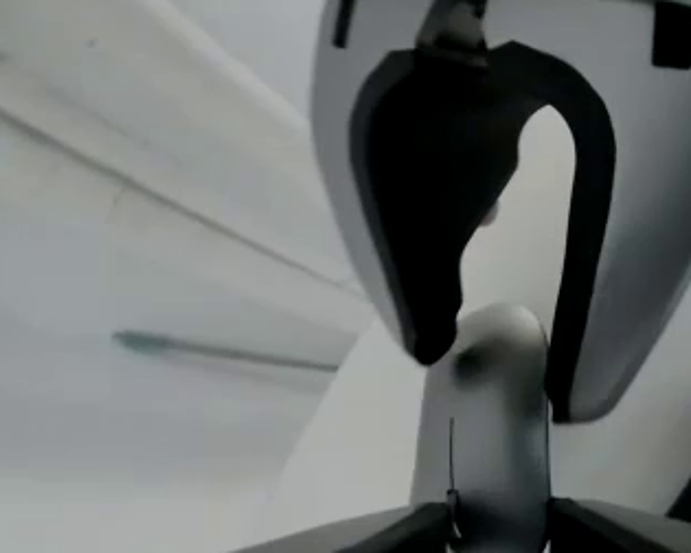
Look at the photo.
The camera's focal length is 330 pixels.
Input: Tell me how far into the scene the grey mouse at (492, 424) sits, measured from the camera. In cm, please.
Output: 9.0 cm.
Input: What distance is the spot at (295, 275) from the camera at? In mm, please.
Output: 575 mm.
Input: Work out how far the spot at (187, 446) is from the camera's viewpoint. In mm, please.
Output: Its depth is about 515 mm.
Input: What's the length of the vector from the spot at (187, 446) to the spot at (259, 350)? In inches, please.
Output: They're about 13.6 in apart.
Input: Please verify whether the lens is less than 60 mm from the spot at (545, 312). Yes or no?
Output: No
